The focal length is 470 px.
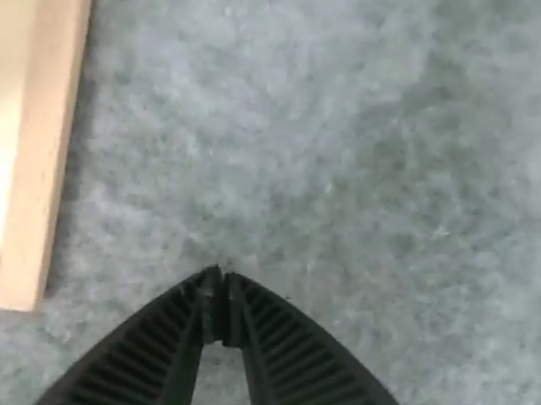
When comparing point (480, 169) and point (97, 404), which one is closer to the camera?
point (97, 404)

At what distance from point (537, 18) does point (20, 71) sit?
0.440ft

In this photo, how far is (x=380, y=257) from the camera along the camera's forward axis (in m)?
0.131

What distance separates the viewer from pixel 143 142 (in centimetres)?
11.9

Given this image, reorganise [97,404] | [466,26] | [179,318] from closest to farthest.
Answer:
[97,404] < [179,318] < [466,26]

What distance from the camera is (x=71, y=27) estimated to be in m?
0.108

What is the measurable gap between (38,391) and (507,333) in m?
0.131

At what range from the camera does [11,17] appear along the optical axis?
4.38 inches

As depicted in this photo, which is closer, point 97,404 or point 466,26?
point 97,404

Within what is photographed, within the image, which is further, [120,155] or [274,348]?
[120,155]

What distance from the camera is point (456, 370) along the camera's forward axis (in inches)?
5.47

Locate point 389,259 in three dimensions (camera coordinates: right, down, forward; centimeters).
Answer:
(3.3, 1.6, 13.2)

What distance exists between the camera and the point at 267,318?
10.5 cm

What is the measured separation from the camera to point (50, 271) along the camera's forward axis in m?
0.119

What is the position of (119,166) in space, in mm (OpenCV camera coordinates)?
(-38, -9, 119)

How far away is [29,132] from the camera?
0.360 feet

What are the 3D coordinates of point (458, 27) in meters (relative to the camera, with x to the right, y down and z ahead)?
(0.050, -0.046, 0.127)

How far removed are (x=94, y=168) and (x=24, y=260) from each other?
27mm

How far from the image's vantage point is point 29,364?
0.395ft

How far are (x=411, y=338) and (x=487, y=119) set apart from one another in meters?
0.065

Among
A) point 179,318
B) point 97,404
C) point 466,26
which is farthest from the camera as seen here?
point 466,26

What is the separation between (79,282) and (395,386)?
0.092 meters

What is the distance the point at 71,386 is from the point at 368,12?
0.109m
